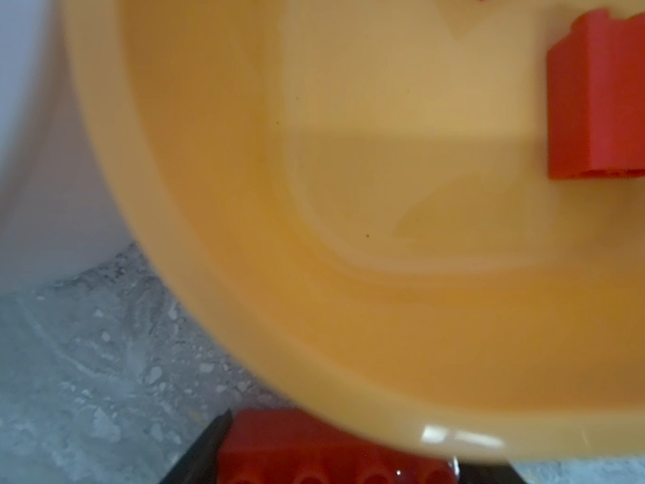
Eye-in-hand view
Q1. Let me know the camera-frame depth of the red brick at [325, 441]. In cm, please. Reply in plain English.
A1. The depth is 7.7 cm.

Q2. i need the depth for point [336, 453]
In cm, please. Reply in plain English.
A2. Somewhere near 7.5 cm.

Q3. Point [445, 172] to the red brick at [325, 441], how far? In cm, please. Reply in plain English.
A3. About 7.9 cm.

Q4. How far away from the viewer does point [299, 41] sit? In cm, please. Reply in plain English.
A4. Depth: 9.5 cm.

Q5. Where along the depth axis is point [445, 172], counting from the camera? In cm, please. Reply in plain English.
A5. Roughly 9.6 cm.

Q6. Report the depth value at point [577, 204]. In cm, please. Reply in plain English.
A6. That's 9.6 cm.

